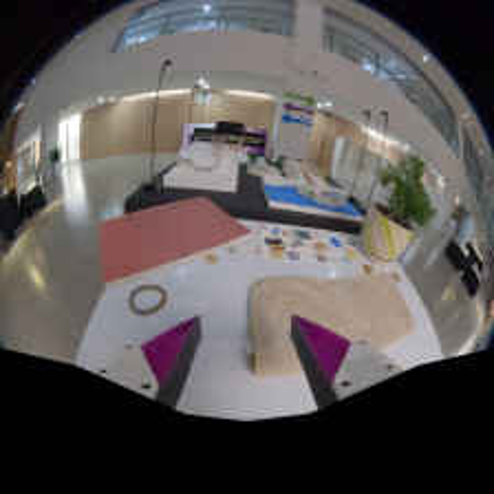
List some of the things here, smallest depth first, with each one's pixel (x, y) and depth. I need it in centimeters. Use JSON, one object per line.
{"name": "beige knitted cloth", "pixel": [371, 309], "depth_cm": 32.8}
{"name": "red book", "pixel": [164, 237], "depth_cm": 43.8}
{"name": "striped plant pot", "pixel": [382, 239], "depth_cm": 44.5}
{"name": "sticker sheet", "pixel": [276, 241], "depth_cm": 51.0}
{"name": "black microphone stand", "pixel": [155, 181], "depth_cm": 75.9}
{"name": "blue folder", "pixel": [278, 195], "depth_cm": 78.6}

